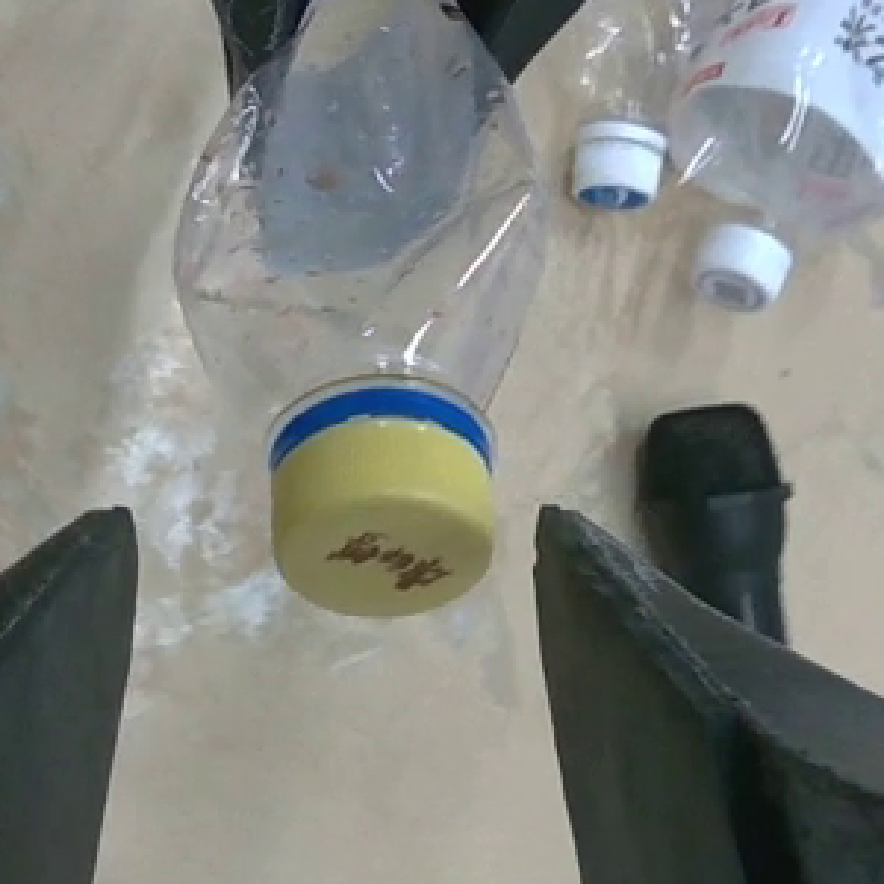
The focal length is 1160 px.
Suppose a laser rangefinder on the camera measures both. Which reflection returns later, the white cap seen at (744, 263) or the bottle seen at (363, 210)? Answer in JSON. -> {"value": "the white cap"}
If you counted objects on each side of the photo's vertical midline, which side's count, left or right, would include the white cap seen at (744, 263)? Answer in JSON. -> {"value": "right"}
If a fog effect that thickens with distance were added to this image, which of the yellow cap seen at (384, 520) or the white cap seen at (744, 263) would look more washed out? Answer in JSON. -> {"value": "the white cap"}
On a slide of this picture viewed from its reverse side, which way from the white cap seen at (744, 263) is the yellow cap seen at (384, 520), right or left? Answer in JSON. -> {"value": "right"}
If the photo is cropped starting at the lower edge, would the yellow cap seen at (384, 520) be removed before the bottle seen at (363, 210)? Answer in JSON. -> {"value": "yes"}
